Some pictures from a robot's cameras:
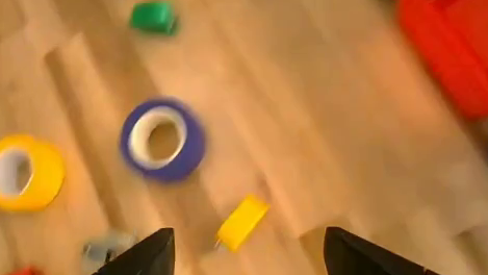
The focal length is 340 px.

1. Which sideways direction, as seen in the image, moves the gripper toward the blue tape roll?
Left.
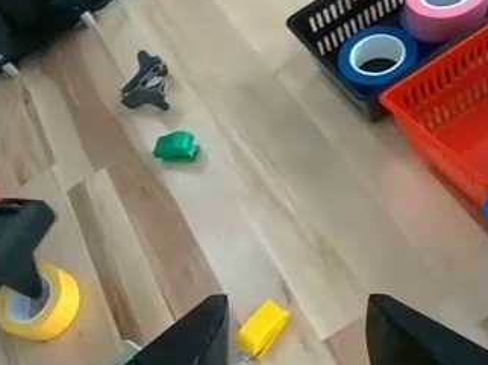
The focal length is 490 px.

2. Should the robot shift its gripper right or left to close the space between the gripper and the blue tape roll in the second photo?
Right.
